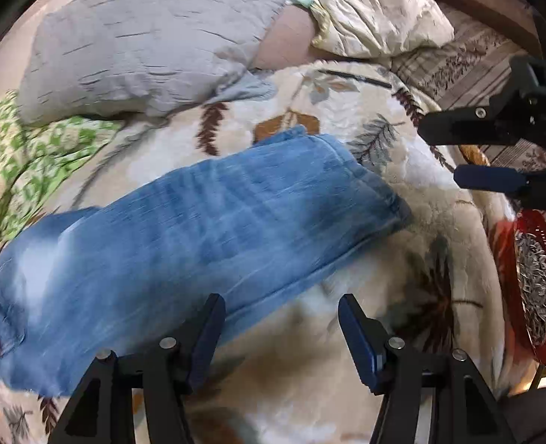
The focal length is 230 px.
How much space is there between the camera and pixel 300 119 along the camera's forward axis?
30.1 cm

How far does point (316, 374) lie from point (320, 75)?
1.617 ft

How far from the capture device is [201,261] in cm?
15.4

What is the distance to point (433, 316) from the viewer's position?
0.481 ft

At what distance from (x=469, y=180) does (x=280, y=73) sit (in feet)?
1.433

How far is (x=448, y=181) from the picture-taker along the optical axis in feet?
0.648

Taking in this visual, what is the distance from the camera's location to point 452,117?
0.076 m

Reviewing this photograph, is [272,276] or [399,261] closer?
[272,276]

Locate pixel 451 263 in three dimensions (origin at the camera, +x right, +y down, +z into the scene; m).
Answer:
(0.177, 0.038, 0.175)

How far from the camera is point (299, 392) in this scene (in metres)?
0.132

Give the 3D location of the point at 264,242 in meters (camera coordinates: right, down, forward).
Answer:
(-0.006, 0.015, 0.164)

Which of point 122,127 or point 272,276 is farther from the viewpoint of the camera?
point 122,127

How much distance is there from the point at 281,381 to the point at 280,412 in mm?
26

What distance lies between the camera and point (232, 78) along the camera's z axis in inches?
13.16

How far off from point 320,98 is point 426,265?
303mm

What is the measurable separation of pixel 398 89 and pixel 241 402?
1.802 ft

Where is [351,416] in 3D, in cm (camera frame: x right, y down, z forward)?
(5.8, 14.3, 11.7)

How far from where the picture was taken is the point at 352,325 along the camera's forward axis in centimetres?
8.8

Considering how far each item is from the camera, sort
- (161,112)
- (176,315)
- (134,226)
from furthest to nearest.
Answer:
(161,112)
(134,226)
(176,315)

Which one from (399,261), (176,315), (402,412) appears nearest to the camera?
(402,412)

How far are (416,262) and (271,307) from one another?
141 mm

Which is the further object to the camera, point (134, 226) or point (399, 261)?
point (399, 261)

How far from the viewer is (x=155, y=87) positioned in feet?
0.879
